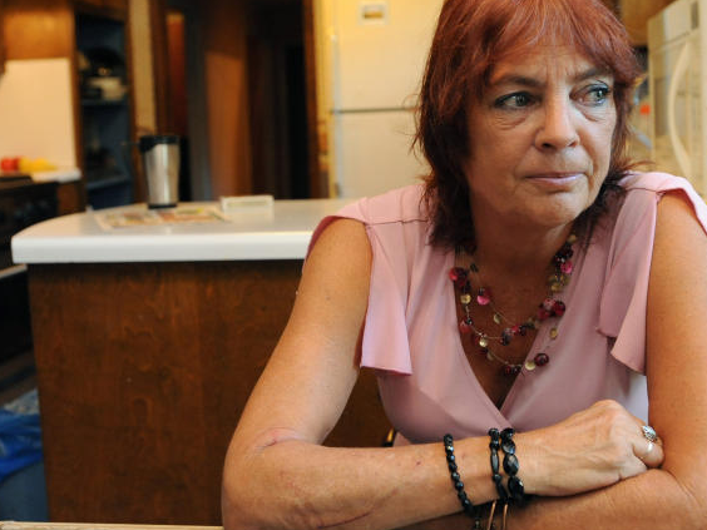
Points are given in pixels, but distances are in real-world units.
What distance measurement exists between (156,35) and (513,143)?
4.80 metres

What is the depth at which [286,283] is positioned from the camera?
1.80m

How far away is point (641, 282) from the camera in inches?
42.4

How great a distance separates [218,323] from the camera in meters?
1.82

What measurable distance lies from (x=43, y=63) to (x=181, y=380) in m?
3.44

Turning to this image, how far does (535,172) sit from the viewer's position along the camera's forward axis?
3.45ft

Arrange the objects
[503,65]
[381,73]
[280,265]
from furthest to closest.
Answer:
[381,73] → [280,265] → [503,65]

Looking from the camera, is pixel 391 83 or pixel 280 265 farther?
pixel 391 83

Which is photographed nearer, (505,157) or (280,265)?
(505,157)

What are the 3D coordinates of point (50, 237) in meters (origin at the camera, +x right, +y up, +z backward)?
(-0.61, 0.06, -1.81)

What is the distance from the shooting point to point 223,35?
8469mm

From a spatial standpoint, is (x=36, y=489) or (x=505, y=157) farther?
(x=36, y=489)

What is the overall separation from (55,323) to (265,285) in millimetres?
440

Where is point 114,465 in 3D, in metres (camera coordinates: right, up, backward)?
(-0.49, -0.42, -1.85)

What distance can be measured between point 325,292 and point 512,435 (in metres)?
0.37

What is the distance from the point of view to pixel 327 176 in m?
5.38

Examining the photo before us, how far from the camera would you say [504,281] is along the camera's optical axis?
1.24 metres

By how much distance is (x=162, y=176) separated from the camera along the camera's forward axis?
2.33 metres

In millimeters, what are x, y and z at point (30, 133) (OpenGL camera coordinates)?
(-1754, 716, -4849)

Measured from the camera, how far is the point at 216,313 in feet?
5.96

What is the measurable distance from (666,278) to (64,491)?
1338 mm

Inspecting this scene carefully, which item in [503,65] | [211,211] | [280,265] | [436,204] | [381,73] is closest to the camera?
[503,65]

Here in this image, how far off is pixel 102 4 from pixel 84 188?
3.55 ft
